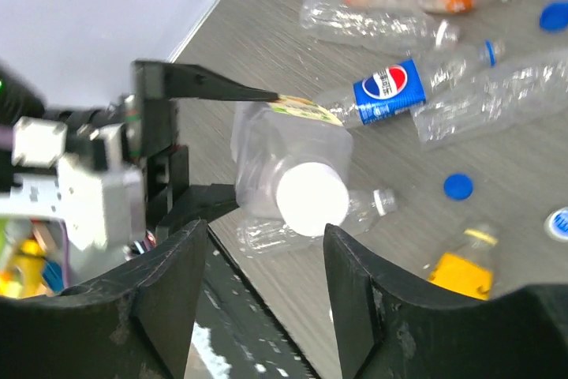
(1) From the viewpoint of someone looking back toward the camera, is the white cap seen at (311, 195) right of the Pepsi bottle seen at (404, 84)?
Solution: yes
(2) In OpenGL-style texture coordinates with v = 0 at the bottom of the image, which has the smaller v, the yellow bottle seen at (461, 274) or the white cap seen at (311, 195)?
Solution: the yellow bottle
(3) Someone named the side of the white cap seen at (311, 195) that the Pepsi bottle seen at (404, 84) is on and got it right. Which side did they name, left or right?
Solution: right
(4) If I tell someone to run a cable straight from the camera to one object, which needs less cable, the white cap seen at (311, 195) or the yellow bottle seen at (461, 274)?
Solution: the white cap
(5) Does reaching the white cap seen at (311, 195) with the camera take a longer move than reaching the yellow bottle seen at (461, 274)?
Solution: no
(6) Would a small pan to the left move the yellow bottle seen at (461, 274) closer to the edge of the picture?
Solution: yes
